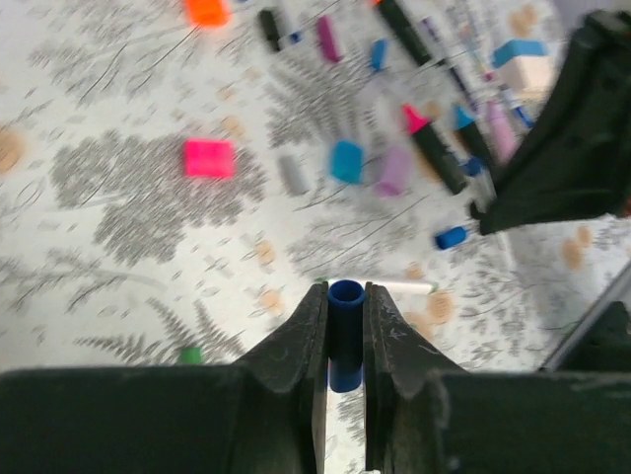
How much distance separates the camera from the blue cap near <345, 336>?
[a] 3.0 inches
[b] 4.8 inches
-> [b] 4.8 inches
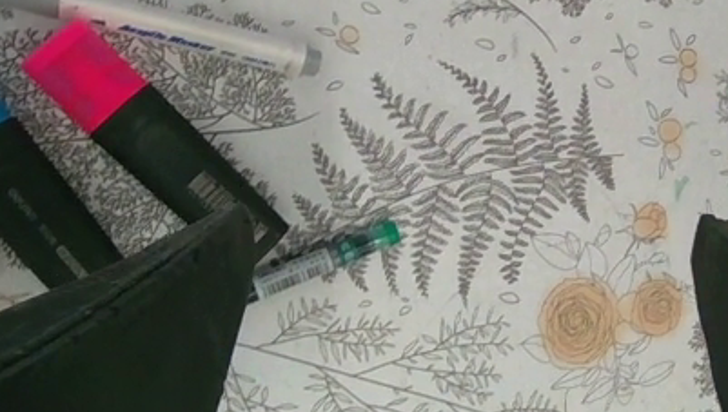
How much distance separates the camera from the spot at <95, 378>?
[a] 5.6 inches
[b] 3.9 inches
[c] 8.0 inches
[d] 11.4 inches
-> [b] 3.9 inches
